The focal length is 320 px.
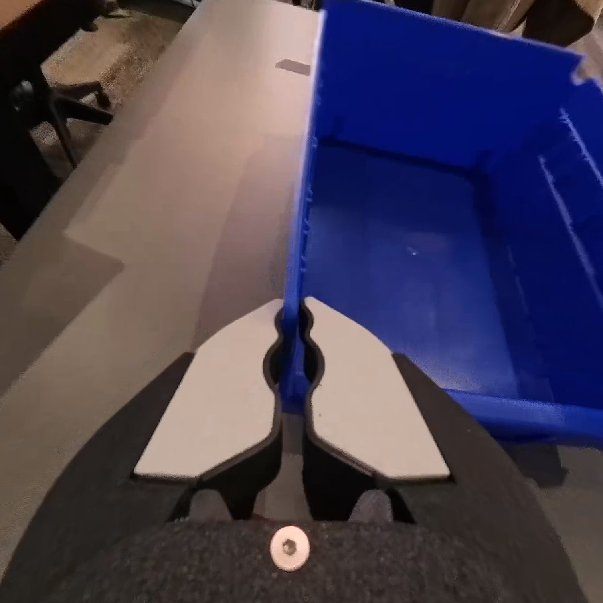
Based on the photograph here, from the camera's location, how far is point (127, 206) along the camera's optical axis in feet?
0.823

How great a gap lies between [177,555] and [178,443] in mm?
24

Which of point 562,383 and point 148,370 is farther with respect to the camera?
point 562,383

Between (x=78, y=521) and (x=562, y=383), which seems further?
(x=562, y=383)

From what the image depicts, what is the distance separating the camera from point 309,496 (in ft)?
0.543

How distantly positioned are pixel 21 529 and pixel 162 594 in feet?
0.533

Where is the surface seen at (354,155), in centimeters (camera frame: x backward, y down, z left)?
(-33.0, -14.2, -5.1)

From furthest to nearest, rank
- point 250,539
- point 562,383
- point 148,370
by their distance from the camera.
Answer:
point 562,383, point 148,370, point 250,539

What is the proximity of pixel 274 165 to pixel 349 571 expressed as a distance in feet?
1.015

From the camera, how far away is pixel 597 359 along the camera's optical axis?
0.656 feet

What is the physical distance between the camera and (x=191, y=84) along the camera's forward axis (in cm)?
35.0

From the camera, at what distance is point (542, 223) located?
26.3cm

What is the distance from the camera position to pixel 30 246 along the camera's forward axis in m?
0.218

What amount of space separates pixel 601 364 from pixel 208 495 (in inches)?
9.60

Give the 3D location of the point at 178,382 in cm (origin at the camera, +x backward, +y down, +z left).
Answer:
(-8.2, 2.2, 3.2)

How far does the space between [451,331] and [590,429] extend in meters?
0.097

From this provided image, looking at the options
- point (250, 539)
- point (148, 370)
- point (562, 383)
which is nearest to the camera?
point (250, 539)

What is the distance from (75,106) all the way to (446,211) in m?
1.431

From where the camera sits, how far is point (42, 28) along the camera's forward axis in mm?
274

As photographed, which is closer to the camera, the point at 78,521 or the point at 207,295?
the point at 78,521

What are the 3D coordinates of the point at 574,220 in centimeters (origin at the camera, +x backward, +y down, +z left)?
(-24.0, -5.7, -19.5)

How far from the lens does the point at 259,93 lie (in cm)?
36.1

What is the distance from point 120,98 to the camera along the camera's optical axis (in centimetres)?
147.3
